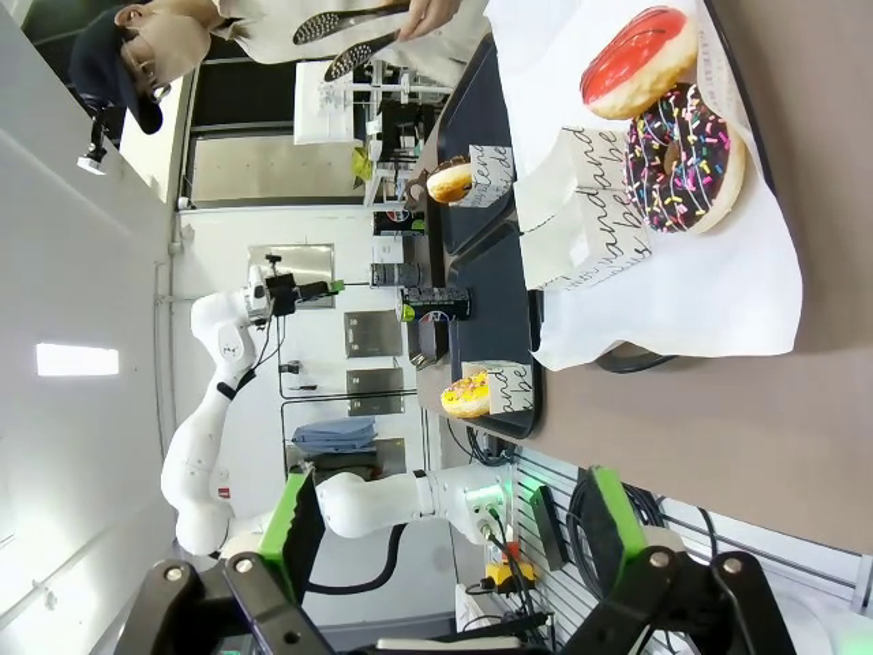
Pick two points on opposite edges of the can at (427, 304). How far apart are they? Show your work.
True span ≈ 11.1 cm
Edges: (398, 304), (469, 304)
Span in the image = 469 - 398 = 71 px
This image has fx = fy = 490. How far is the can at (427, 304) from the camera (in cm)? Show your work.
Depth = focal length × true span / span in the image = 490 × 11.1 / 71 = 76.6 cm
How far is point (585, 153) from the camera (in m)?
0.336
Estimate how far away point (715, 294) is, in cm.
26.9
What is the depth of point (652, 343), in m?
0.330
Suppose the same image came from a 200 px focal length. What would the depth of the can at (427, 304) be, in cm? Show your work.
Depth = focal length × true span / span in the image = 200 × 11.1 / 71 = 31.3 cm
